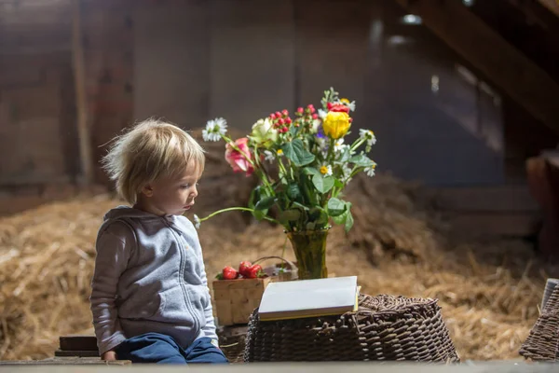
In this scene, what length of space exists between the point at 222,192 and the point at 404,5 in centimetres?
149

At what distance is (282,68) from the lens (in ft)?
13.5

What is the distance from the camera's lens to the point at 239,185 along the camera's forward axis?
357cm

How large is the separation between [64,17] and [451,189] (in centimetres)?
253

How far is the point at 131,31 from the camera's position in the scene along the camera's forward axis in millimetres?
4285

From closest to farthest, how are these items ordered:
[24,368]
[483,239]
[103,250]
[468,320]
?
1. [24,368]
2. [103,250]
3. [468,320]
4. [483,239]

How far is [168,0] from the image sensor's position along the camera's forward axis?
425 cm

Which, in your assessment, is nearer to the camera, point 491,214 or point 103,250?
point 103,250

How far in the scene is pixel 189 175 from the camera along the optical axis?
1.73 meters

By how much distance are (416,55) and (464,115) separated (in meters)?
0.47

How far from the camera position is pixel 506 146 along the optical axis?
434 centimetres

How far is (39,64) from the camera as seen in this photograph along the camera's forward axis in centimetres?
434

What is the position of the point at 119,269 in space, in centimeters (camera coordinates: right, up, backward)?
(-37, -19, -166)

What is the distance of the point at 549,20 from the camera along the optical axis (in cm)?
383

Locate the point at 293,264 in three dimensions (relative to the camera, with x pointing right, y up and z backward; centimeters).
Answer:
(4, -23, -214)

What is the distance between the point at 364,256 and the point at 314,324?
1886 millimetres

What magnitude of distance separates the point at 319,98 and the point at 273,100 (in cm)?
27

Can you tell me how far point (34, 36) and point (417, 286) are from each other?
109 inches

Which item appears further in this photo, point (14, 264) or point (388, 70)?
point (388, 70)

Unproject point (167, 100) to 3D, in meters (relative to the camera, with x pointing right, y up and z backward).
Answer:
(-0.67, 0.51, -4.22)

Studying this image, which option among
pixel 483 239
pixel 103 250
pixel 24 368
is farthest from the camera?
pixel 483 239

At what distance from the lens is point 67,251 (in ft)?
10.6

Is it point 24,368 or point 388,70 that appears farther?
point 388,70
